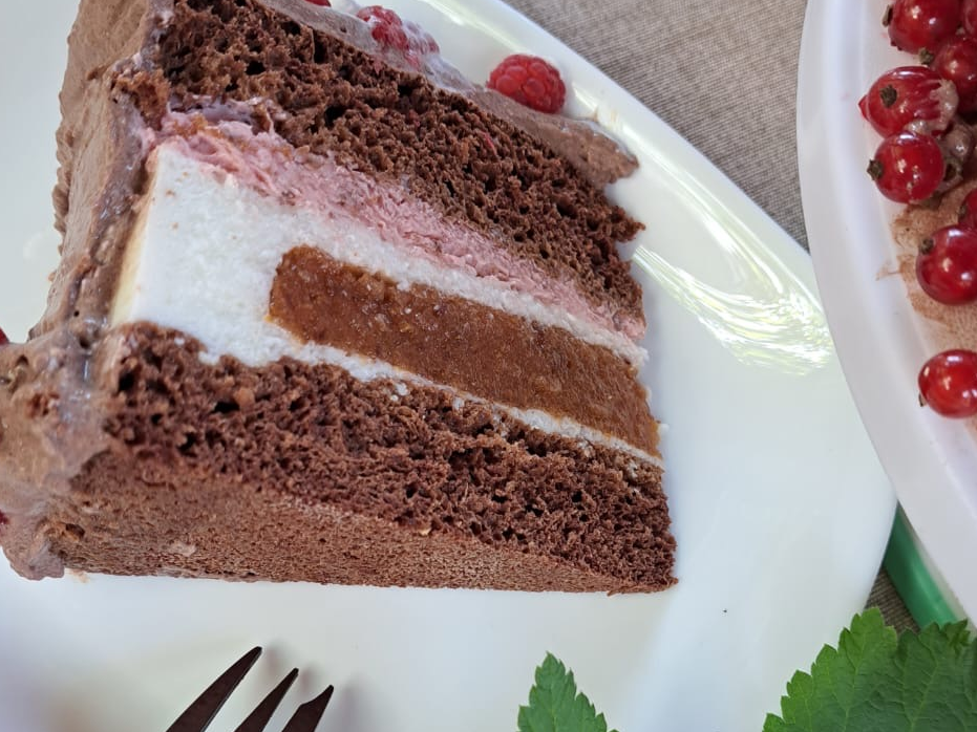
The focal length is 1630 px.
Query: real length of the caramel filling layer at (x=460, y=345), in cm? Number only.
Result: 6.3
Query: What depth would a depth sensor at the camera report for the white cream layer at (x=240, y=260), in cm? Number only.
Result: 23.5
Query: What is the depth value of the chocolate sponge layer at (x=346, y=487), in cm? Number only.
Result: 24.7
Query: In the real world, how long is the white cream layer at (x=240, y=260), in cm? Number only.
Result: 8.0
